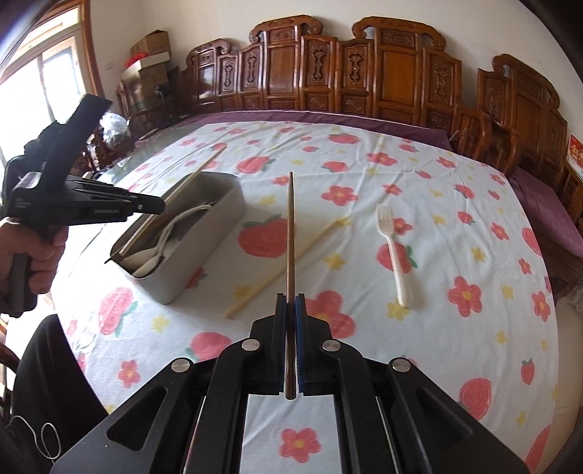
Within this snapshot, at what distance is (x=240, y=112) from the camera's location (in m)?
1.293

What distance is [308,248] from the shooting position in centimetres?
27.8

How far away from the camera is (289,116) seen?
42.52 inches

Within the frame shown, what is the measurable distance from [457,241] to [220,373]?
33.5 centimetres

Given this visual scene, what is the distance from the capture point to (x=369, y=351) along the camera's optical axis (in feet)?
0.606

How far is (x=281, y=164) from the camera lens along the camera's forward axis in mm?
441

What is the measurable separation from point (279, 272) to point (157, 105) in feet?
6.522

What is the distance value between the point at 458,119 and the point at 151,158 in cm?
132.4

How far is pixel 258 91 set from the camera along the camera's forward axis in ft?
4.054

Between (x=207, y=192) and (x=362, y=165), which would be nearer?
(x=207, y=192)

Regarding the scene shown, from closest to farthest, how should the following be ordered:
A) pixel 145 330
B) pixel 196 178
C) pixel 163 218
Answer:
pixel 145 330, pixel 163 218, pixel 196 178

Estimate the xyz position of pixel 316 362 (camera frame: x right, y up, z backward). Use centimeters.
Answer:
(1.0, -4.3, -7.5)

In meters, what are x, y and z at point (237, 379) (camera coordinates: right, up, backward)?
(-0.017, -0.043, -0.062)

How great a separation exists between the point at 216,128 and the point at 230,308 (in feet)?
2.353

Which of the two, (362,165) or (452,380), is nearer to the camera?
(452,380)

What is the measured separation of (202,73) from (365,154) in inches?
67.69

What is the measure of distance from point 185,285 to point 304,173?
0.936 ft

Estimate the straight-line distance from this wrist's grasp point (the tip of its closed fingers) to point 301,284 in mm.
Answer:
116

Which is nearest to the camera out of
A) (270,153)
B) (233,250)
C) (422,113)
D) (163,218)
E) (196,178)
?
(233,250)

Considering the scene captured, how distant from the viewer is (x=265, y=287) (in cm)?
24.5

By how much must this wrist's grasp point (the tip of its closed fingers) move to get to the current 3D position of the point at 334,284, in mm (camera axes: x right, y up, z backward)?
(47, -6, -111)

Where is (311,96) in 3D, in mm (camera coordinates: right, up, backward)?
(127, 884, -1110)

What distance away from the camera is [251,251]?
0.935ft

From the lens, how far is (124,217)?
0.146m

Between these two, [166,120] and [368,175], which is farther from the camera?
[166,120]

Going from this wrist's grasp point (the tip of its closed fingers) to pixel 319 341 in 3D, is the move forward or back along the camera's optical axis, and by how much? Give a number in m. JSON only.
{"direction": "back", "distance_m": 0.043}

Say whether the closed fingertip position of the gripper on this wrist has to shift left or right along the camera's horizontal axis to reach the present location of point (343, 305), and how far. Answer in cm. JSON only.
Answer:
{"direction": "right", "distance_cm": 5.4}
